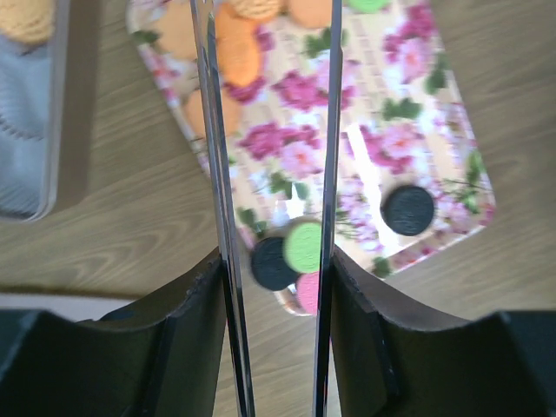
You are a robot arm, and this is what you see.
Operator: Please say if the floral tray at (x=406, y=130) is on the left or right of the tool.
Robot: right
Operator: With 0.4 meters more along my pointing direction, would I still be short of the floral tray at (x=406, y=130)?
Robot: no
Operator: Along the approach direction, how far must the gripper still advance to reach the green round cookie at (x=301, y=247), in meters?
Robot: 0.079 meters
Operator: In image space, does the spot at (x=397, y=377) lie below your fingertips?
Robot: yes
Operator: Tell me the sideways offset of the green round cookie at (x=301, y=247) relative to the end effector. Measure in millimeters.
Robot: right by 20 millimeters
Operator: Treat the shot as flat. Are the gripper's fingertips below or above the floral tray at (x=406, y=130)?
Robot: below
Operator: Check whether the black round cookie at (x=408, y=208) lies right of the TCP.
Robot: yes
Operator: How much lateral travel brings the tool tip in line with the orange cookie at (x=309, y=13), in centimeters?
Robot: right by 2.5 centimeters
